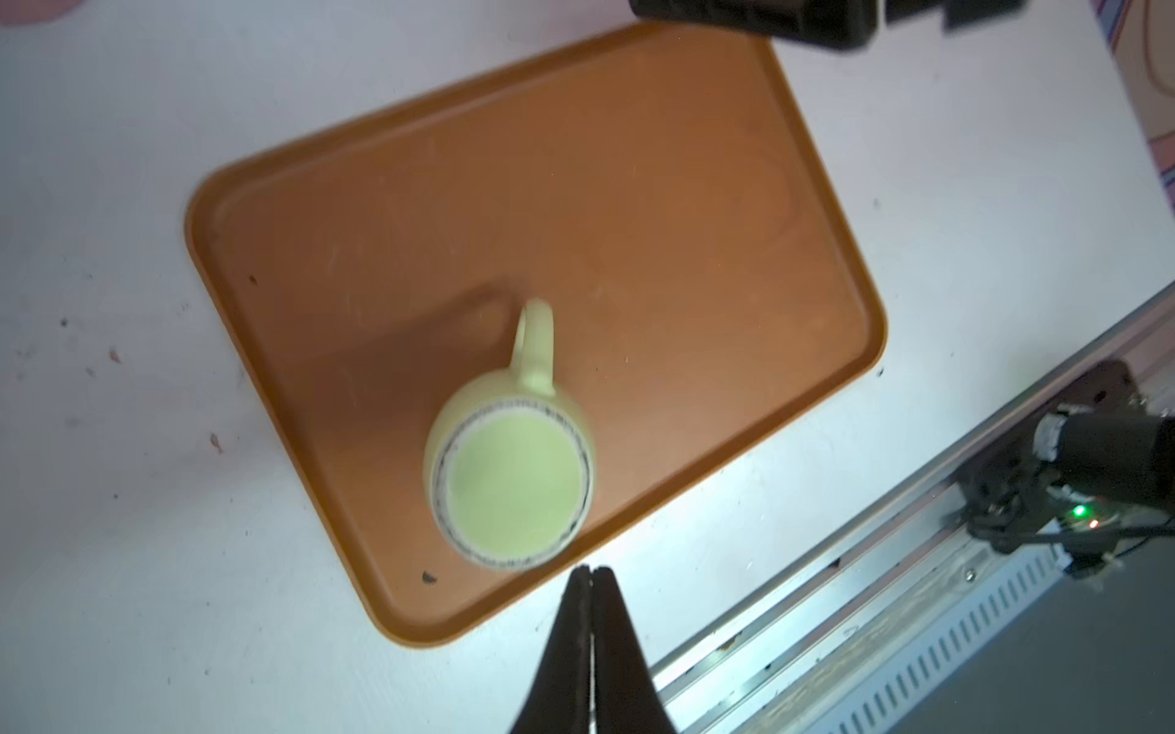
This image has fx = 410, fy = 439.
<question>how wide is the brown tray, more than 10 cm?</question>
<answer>yes</answer>
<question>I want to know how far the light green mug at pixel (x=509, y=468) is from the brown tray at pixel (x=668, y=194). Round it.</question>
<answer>21 cm</answer>
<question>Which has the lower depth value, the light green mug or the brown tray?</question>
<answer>the light green mug</answer>
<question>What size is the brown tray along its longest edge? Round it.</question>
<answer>38 cm</answer>
